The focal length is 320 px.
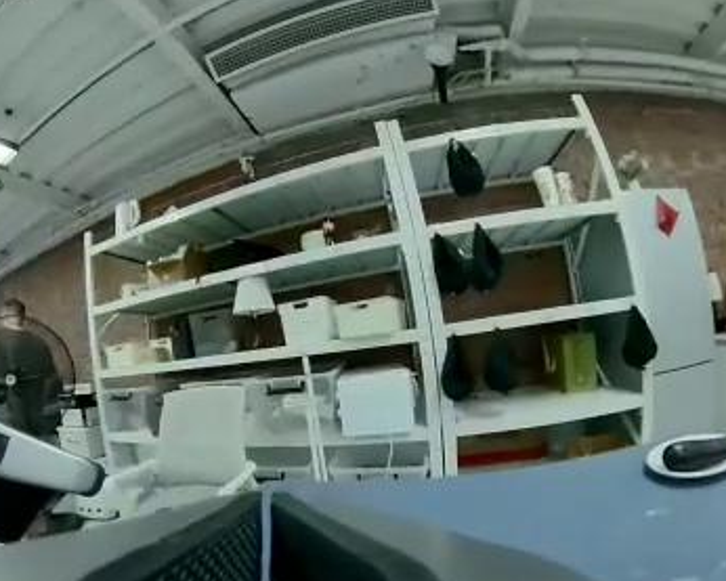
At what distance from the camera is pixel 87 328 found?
2.161 meters

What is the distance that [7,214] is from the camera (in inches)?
77.29

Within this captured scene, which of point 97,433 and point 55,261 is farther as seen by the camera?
point 55,261

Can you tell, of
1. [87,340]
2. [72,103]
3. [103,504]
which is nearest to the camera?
[103,504]

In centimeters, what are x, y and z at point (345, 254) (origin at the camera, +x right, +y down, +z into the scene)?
(-7.7, -16.1, 143.7)

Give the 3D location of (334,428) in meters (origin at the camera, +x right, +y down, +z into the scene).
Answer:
(-0.103, 0.591, 1.278)

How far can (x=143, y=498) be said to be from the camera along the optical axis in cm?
119.0

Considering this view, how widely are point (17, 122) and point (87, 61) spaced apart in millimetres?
758

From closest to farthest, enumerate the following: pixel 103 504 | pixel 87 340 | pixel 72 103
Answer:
pixel 103 504
pixel 72 103
pixel 87 340

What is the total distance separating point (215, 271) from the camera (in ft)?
4.827

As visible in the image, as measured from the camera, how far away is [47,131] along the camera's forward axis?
147.9cm

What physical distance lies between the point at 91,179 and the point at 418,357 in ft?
10.314

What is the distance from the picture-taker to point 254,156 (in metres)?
2.206

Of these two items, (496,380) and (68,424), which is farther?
(68,424)

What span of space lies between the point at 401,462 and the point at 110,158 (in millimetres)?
3077

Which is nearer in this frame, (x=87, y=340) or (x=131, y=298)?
(x=131, y=298)

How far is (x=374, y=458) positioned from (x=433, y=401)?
0.382 m

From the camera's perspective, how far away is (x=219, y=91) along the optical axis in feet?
5.634

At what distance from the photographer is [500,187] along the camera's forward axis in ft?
6.574

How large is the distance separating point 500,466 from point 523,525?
1646 mm

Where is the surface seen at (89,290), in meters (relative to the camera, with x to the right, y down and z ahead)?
(-1.705, -0.052, 1.520)

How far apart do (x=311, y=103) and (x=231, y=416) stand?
1.924m

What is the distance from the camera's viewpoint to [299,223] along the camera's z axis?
2.037 metres
